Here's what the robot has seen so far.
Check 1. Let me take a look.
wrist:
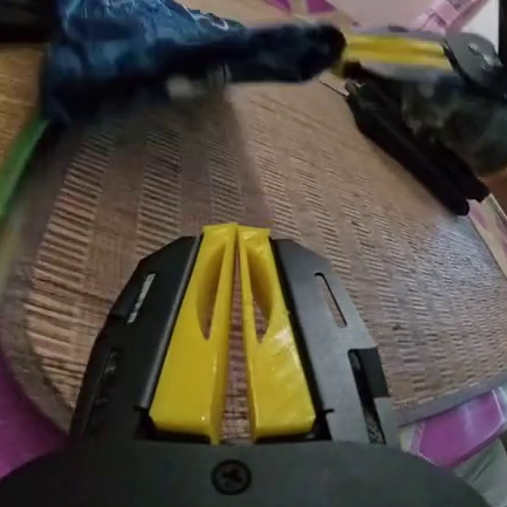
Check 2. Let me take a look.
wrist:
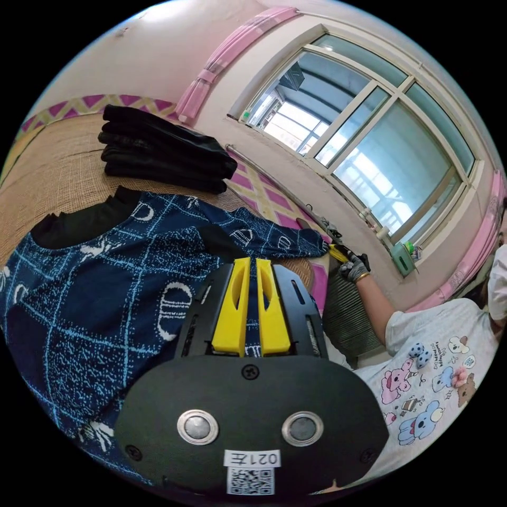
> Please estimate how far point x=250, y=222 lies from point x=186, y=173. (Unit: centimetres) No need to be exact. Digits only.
26
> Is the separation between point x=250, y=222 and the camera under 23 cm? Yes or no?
no
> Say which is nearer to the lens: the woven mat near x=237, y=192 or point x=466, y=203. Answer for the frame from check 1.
woven mat near x=237, y=192
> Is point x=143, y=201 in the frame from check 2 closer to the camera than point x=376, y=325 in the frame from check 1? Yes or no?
yes
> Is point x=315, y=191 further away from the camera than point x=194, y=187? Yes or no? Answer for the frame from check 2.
yes
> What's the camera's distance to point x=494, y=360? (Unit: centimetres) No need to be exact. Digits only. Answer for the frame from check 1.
53
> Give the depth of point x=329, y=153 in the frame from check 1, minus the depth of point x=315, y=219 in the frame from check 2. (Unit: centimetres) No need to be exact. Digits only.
-48
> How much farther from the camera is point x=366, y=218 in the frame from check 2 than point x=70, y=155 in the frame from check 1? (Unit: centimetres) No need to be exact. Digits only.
78
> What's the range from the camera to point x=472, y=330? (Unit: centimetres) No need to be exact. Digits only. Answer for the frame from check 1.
54
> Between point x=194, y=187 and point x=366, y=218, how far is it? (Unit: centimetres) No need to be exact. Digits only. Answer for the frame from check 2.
132
